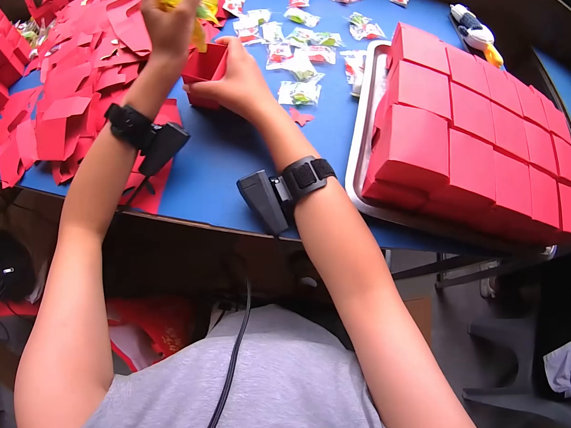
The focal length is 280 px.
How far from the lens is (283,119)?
304 millimetres

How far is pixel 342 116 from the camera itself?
37.1 cm

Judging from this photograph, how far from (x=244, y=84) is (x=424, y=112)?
0.206 metres

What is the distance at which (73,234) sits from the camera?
23.7 centimetres

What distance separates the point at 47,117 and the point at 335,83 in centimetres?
46.8

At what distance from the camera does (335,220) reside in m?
0.276

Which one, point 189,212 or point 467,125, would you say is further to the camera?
point 189,212

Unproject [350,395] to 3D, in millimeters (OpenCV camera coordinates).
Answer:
(57, 156, 201)

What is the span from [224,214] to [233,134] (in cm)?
11.4

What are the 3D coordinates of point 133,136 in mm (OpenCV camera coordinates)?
(-163, -80, 266)

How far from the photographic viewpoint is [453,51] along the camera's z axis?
292 mm

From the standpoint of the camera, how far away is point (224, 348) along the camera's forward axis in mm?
250

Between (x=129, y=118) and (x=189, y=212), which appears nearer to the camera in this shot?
(x=129, y=118)

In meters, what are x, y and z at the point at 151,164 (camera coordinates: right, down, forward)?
(-0.157, -0.055, 0.303)

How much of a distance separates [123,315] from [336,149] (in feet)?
3.017

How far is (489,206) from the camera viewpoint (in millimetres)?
248

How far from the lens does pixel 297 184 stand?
0.283 m

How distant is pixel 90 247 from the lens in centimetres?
24.5

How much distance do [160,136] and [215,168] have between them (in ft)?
0.285

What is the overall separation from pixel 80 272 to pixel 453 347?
1.427 m
